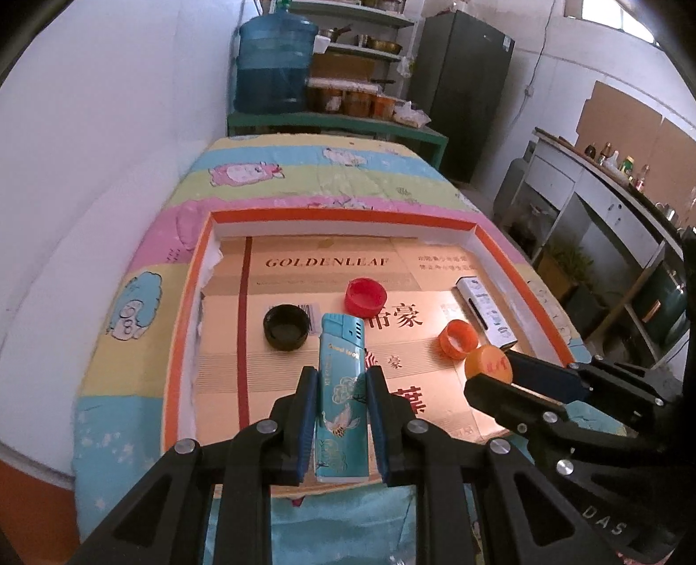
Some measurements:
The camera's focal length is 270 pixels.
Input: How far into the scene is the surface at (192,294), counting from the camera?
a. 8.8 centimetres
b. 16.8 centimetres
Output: b. 16.8 centimetres
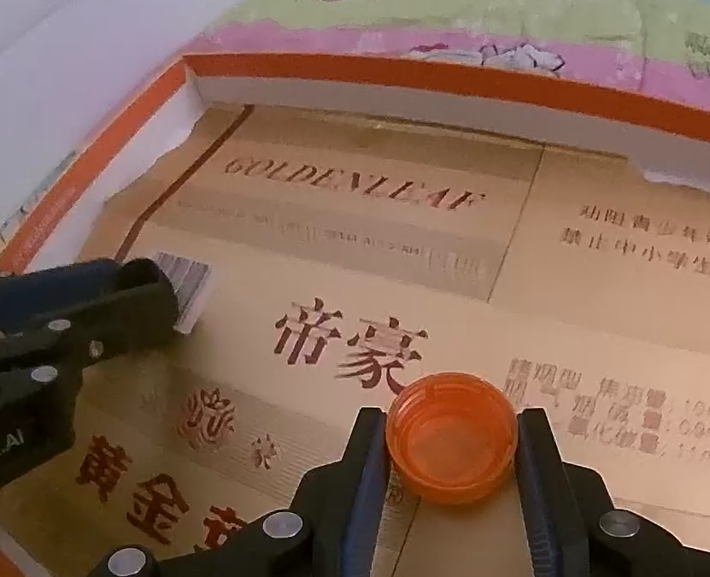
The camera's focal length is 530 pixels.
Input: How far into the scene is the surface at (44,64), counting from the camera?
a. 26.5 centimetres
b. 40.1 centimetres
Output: a. 26.5 centimetres
